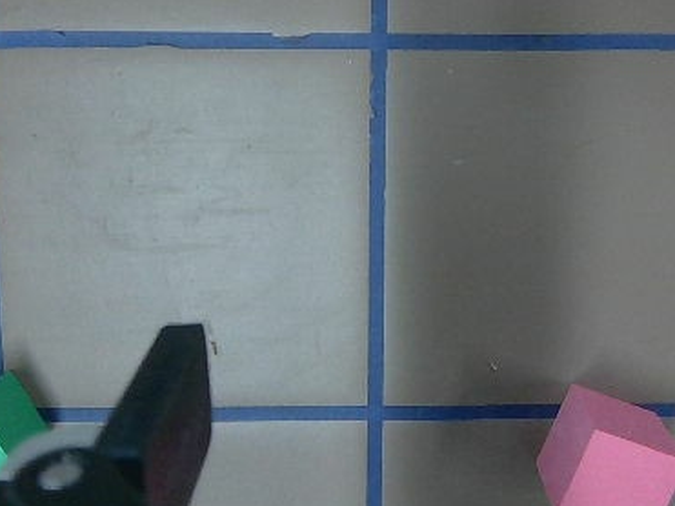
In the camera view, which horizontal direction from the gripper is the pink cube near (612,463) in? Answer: right
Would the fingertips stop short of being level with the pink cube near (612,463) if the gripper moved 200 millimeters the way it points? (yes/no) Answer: Yes.
